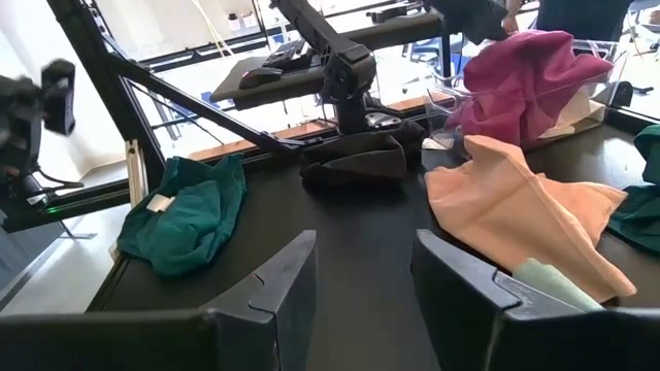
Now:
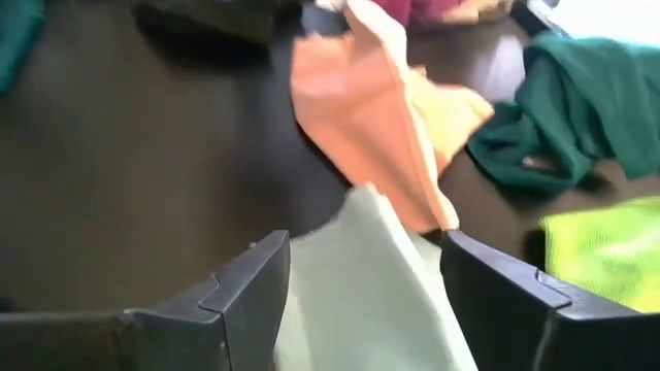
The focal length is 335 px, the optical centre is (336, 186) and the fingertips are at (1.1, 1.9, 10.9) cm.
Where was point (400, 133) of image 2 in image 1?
[545, 216]
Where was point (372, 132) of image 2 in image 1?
[517, 221]
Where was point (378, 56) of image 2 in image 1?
[505, 164]
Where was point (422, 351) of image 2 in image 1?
out of view
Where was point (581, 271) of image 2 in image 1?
out of view
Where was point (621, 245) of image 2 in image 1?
out of view
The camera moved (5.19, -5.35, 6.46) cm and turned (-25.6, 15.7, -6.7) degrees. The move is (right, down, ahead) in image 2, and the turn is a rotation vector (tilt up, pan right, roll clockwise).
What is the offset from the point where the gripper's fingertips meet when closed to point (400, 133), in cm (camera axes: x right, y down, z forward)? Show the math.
In image 1: (545, 216)
Lens distortion: small
Corrected for the turn = (545, 216) rotated by (25.6, -15.7, 6.7) degrees = (443, 84)
Disparity in y = 84 - 133 = -49 px
Pixels from centre = 84 - 186 = -102 px
Depth = (focal length * move down - pixels from centre * move ahead) / disparity = (335 * (-5.35) - (-102) * 6.46) / (-49) = (-1792.25 - (-658.92)) / (-49) = -1133.33 / (-49) = 23.1 cm
Right of the camera = (x - centre x) * depth / focal length = (400 - 336) * 23.1 / 335 = 4.4 cm
Down from the camera = (y - centre y) * depth / focal length = (133 - 186) * 23.1 / 335 = -3.7 cm
Offset = (right, down, depth) - fingertips = (4.4, -3.7, 23.1) - (1.1, 1.9, 10.9) = (3.3, -5.6, 12.2) cm
Between the fingers? no
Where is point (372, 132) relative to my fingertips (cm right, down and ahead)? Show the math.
In image 1: (517, 221)
Lens distortion: small
Corrected for the turn = (517, 221) rotated by (25.6, -15.7, 6.7) degrees = (419, 85)
Disparity in x = 419 - 372 = 47 px
Pixels from centre = 419 - 336 = 83 px
Depth = (focal length * move right - pixels from centre * move ahead) / disparity = (335 * 5.19 - 83 * 6.46) / 47 = (1738.65 - 536.18) / 47 = 1202.47 / 47 = 25.6 cm
Right of the camera = (x - centre x) * depth / focal length = (372 - 336) * 25.6 / 335 = 2.8 cm
Down from the camera = (y - centre y) * depth / focal length = (132 - 186) * 25.6 / 335 = -4.1 cm
Offset = (right, down, depth) - fingertips = (2.8, -4.1, 25.6) - (1.1, 1.9, 10.9) = (1.7, -6.0, 14.7) cm
Between the fingers? no
